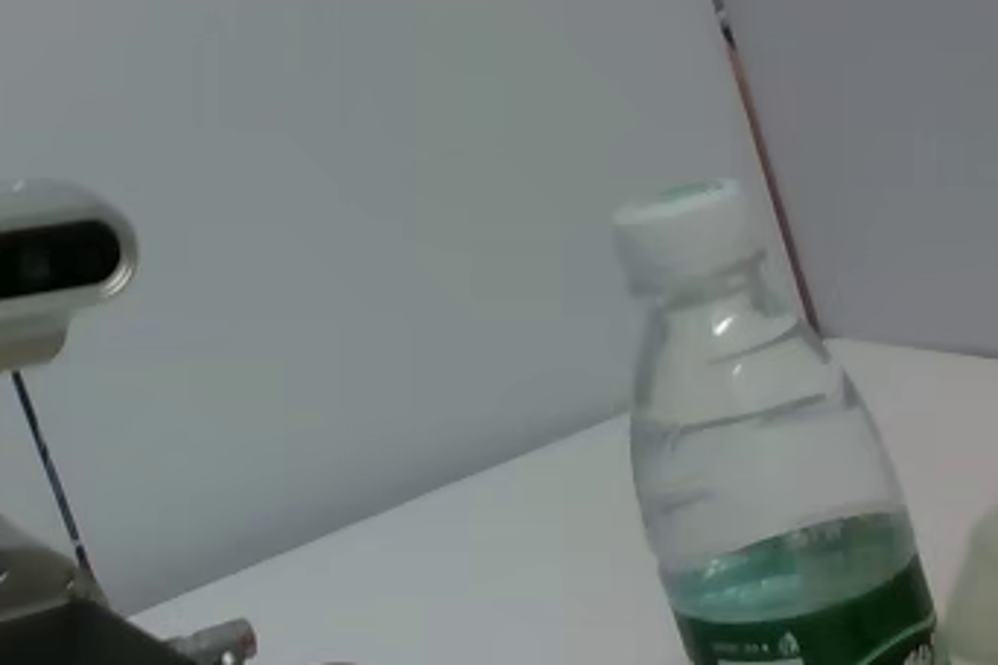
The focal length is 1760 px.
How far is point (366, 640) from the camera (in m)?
0.717
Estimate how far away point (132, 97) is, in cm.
84.7
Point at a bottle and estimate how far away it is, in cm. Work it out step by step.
Position in the image: (780, 532)
Edge pixels: (670, 595), (905, 517)
Size in pixels = √((905 − 670)² + (595 − 517)²) = 248 px
Real size ≈ 5.7 cm
Depth = focal length × real size / size in pixels = 1760 × 5.7 / 248 = 40.5 cm
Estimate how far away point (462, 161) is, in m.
0.889
